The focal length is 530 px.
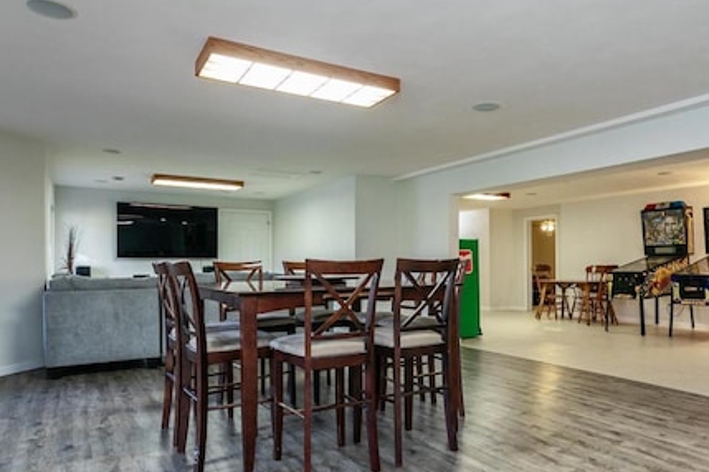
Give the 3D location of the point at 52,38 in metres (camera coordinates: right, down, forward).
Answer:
(-1.62, -1.06, 3.05)

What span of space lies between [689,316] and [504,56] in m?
6.85

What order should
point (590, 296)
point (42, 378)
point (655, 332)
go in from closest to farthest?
point (42, 378), point (655, 332), point (590, 296)

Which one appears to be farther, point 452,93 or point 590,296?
point 590,296

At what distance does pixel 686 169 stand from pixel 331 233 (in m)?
4.98

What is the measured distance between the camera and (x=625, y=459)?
2689 millimetres

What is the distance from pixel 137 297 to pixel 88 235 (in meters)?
4.36

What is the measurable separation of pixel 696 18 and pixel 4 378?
6.07 metres

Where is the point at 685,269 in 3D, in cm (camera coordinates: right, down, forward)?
(476, 49, 731)

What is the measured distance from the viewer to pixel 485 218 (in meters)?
11.5

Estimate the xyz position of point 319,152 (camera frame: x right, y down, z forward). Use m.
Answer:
(-0.37, -0.91, 5.95)

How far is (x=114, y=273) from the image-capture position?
30.5 ft

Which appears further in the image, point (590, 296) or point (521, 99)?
point (590, 296)

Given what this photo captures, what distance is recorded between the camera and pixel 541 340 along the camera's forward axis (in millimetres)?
6880

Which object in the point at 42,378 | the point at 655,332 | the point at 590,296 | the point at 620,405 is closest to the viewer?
the point at 620,405

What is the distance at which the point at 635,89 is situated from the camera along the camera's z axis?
3663 millimetres

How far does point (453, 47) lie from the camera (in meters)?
3.02

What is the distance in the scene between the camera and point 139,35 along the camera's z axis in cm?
297

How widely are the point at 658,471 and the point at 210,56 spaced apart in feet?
10.6

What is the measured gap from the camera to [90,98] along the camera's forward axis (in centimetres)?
416

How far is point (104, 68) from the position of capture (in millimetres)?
3496

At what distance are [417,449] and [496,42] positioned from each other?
7.63ft

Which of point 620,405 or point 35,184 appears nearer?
point 620,405
